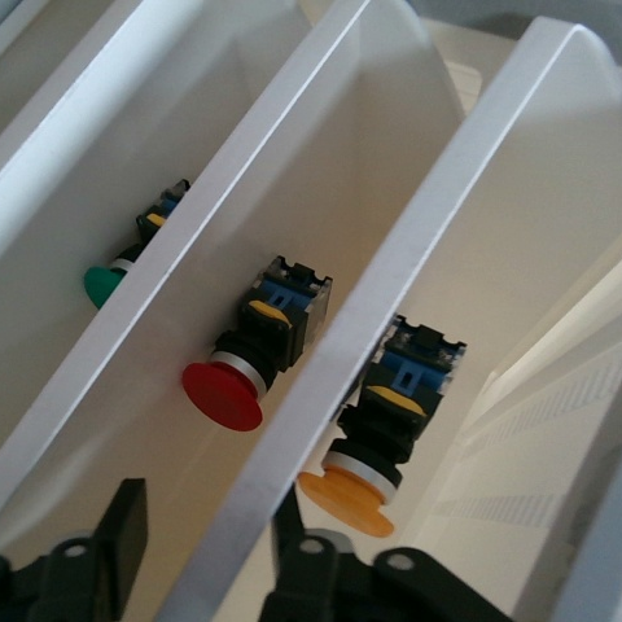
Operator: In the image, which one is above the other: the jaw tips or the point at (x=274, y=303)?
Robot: the point at (x=274, y=303)
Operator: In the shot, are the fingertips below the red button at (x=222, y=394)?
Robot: yes
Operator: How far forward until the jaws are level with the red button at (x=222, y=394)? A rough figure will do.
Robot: 5 cm
